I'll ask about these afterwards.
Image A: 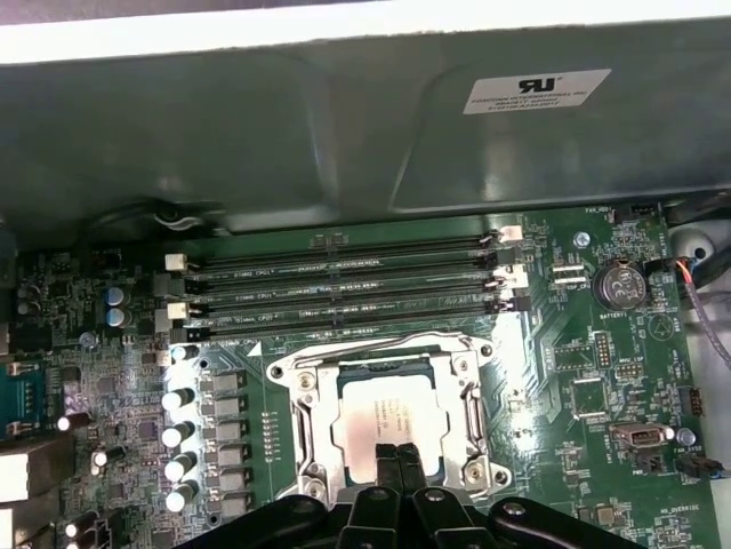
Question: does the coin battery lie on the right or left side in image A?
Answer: Right.

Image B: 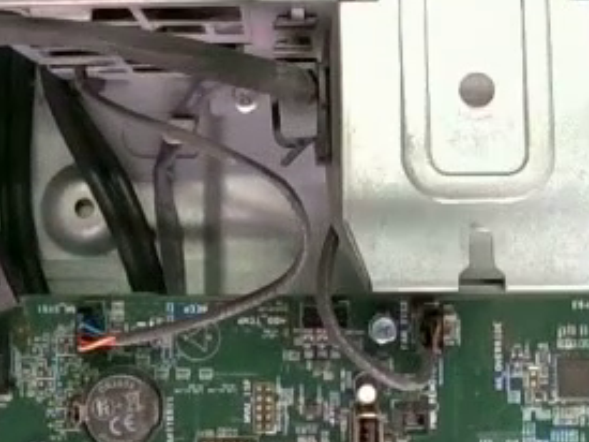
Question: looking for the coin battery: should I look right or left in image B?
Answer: Left.

